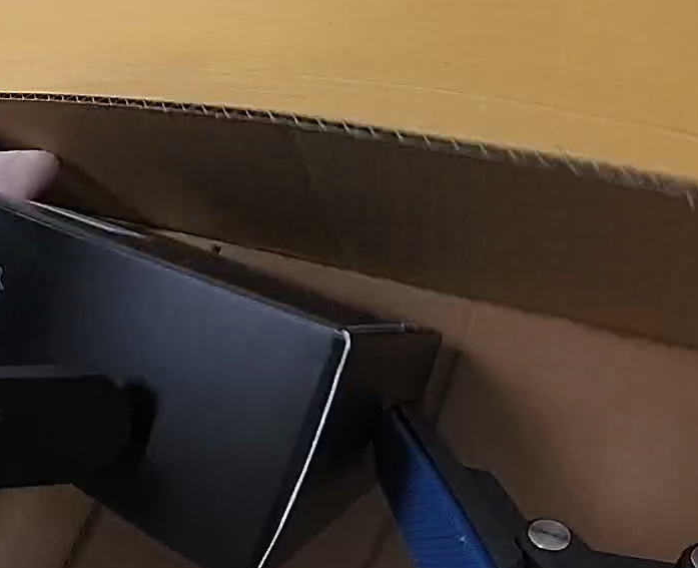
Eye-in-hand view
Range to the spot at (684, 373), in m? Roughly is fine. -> Depth: 0.15 m.
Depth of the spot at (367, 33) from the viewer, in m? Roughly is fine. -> It's about 0.22 m away.
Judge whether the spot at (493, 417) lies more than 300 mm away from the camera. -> No.
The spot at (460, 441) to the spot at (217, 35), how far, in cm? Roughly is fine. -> Straight line: 19 cm.
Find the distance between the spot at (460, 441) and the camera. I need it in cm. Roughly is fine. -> About 15 cm from the camera.
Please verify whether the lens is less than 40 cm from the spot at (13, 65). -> Yes.
